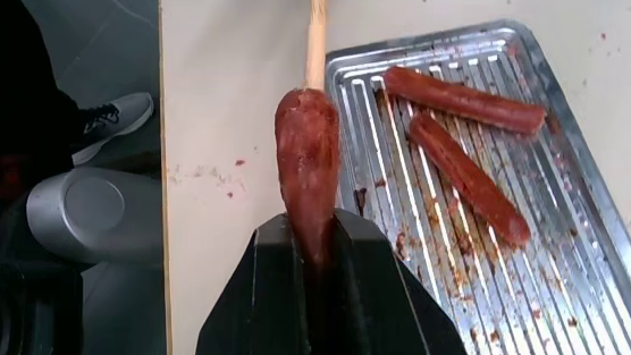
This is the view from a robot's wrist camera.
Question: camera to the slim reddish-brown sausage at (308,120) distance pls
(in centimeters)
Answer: Around 9.2 cm.

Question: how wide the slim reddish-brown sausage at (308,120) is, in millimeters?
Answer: It's about 12 mm across.

